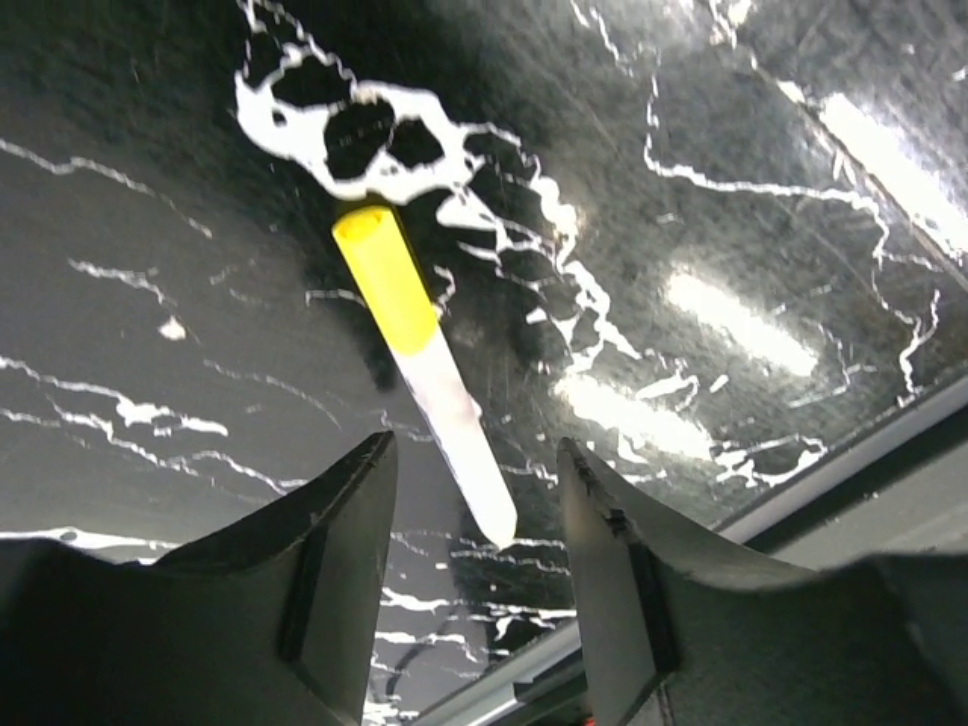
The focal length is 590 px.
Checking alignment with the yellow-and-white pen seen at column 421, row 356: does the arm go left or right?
It's left for the yellow-and-white pen seen at column 421, row 356.
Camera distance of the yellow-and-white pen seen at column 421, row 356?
It's 0.136 m away.
